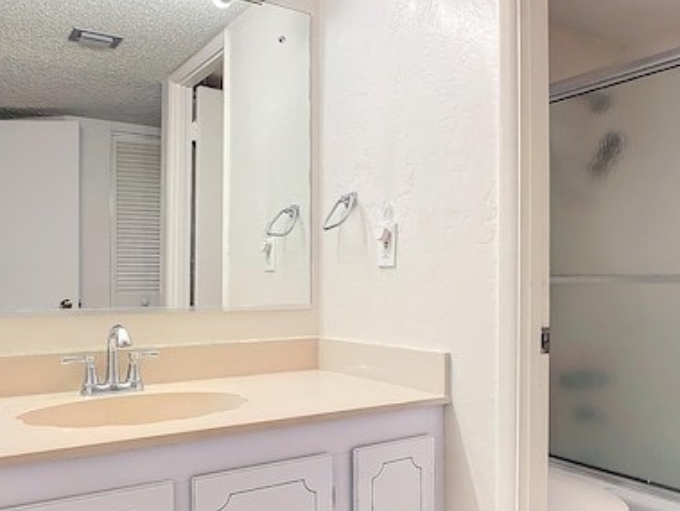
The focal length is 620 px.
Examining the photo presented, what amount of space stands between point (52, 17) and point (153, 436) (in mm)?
1177

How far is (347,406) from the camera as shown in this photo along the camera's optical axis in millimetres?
1369

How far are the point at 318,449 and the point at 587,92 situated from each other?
79.4 inches

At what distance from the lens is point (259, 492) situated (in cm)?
122

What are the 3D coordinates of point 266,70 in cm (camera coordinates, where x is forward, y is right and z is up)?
(198, -23, 58)

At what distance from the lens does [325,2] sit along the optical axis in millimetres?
2030

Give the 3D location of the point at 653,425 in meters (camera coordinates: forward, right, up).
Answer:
(2.38, 1.19, -0.65)

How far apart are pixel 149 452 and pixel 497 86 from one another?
3.48ft

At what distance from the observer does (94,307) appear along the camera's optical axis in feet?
5.35

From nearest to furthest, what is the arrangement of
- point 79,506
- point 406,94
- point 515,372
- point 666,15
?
point 79,506, point 515,372, point 406,94, point 666,15

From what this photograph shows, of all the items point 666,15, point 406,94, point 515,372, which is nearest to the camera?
point 515,372

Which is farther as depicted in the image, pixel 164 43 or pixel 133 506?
pixel 164 43

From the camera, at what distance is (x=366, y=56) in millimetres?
1835

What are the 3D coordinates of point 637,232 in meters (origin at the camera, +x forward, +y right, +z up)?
(2.49, 1.17, 0.09)

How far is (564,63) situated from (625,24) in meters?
0.29

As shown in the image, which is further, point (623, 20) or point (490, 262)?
point (623, 20)

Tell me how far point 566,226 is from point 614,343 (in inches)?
20.7

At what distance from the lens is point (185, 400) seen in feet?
5.15

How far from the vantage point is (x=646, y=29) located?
2830mm

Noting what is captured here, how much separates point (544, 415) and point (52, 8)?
1.59 metres

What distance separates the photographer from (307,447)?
1308 mm

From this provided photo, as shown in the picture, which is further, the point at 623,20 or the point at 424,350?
the point at 623,20

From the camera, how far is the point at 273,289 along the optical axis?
1927 millimetres
